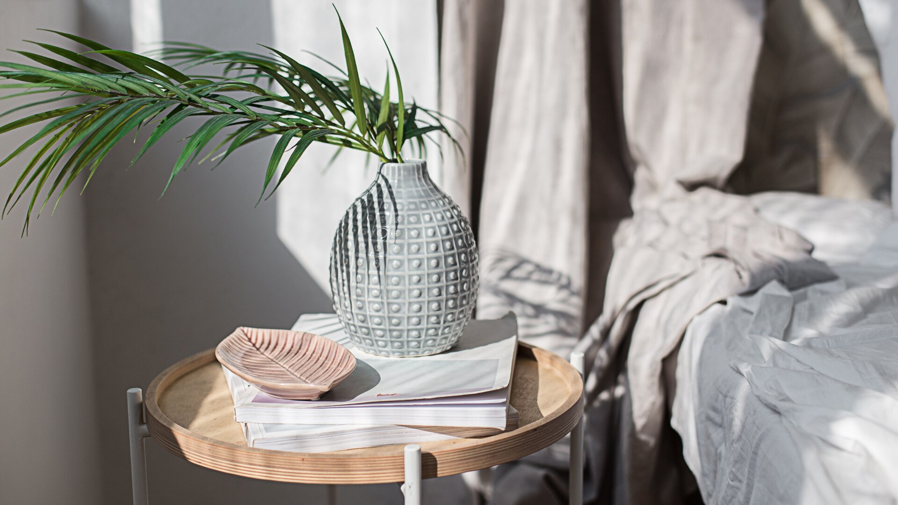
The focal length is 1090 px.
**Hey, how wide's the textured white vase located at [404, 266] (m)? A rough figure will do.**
0.15 m.

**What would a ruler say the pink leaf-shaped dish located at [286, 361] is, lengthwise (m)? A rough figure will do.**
0.14 m.

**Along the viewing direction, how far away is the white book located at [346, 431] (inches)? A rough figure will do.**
40 in.

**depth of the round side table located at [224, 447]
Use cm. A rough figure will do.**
101 cm.

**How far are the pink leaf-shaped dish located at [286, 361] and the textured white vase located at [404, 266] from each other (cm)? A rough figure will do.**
15 cm.

